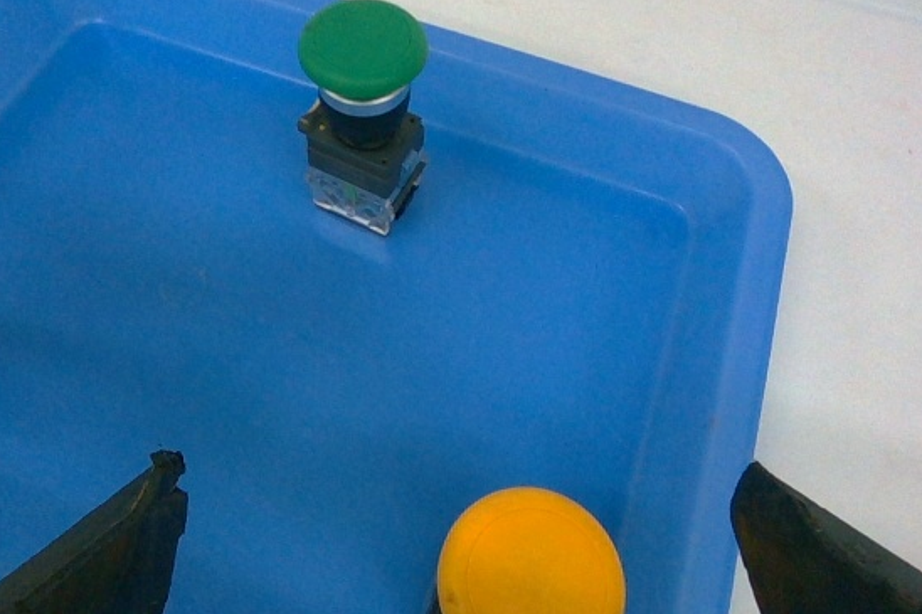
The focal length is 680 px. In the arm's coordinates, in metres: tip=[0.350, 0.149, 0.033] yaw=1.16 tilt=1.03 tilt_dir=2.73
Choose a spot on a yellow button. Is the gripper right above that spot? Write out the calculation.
Yellow button: pixel (527, 587)
Going straight down, the gripper lands at: (439, 551)
Error right in the picture: about 0.018 m
Error up in the picture: about -0.007 m
Picture right, in the arm's axes = (cos(yaw), sin(yaw)) = (cos(1.16), sin(1.16)) = (0.399, 0.917)
Picture up, in the arm's axes = (-sin(yaw), cos(yaw)) = (-0.917, 0.399)
Move = error right * picture right + error up * picture up = 0.018 * (0.399, 0.917) + (-0.007) * (-0.917, 0.399) = (0.014, 0.014) m
New position = tip + move = (0.350, 0.149) + (0.014, 0.014) = (0.364, 0.163) m
Distance to move = sqrt(0.014^2 + 0.014^2) = 0.01980 m
Lined up (within 0.02 m)? 0.01980 < 0.02, so yes
